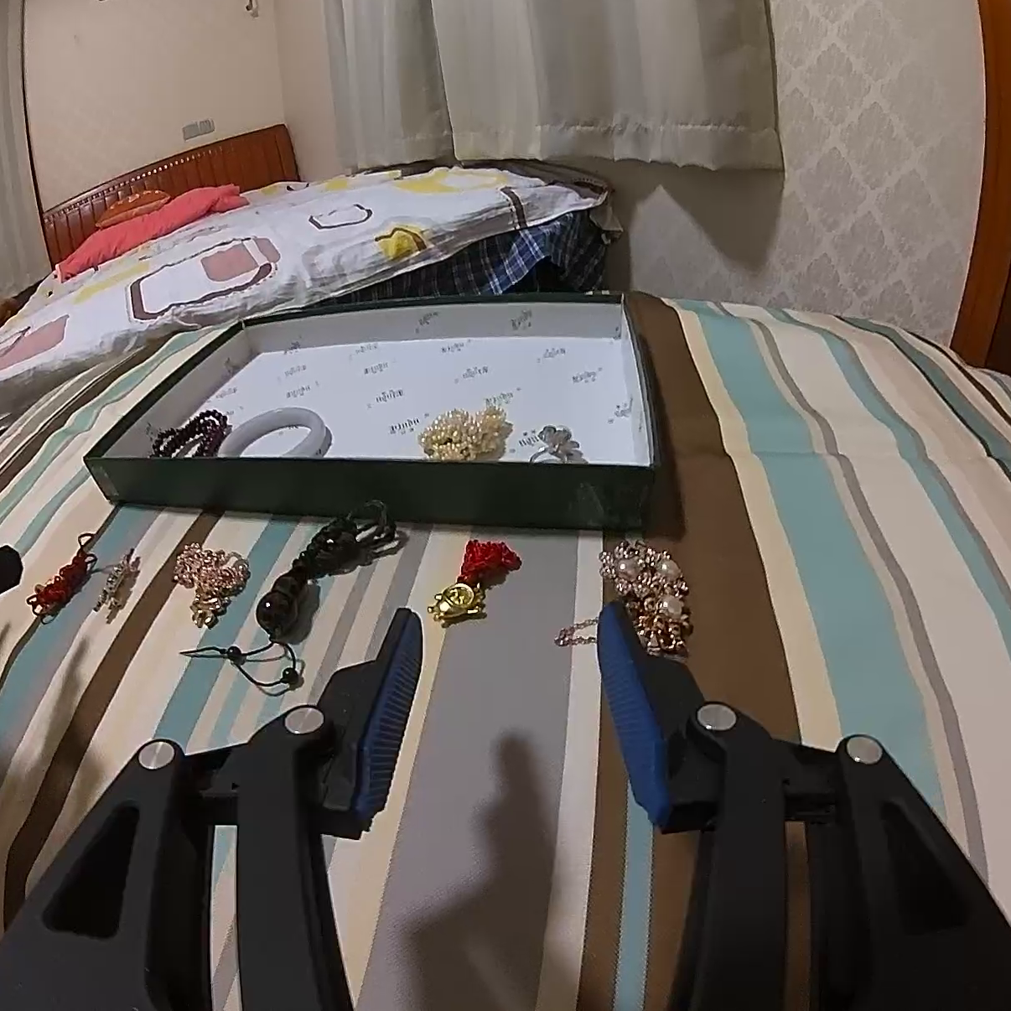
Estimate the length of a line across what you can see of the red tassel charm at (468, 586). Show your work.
Actual span: about 4.0 cm
Edges: (441, 622), (503, 542)
Apparent span = sqrt((503 - 441)^2 + (622 - 542)^2) = 101 px
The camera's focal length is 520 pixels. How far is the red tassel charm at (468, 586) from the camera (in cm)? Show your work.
Depth = focal length * actual span / apparent span = 520 * 4.0 / 101 = 20.6 cm
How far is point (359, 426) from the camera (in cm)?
29.9
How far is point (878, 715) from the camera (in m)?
0.133
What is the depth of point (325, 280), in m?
0.716
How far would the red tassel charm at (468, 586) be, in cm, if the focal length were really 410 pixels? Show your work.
Depth = focal length * actual span / apparent span = 410 * 4.0 / 101 = 16.2 cm
